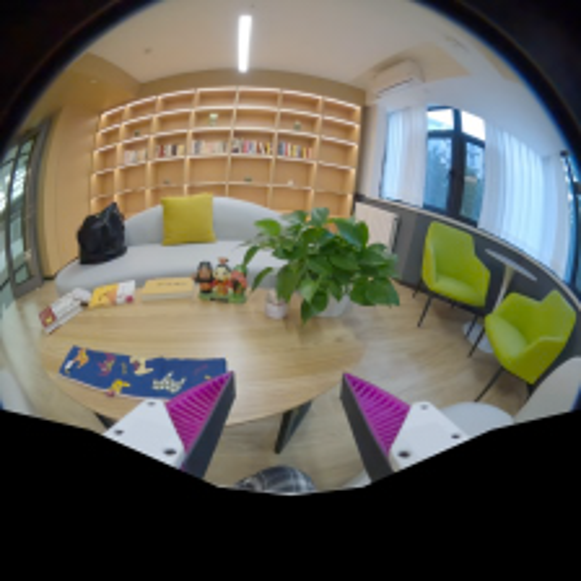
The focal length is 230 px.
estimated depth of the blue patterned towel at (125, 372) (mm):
401
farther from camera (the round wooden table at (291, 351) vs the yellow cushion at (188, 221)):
yellow cushion
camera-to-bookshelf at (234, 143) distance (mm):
2501
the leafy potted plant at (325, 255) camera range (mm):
562
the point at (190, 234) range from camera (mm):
1486
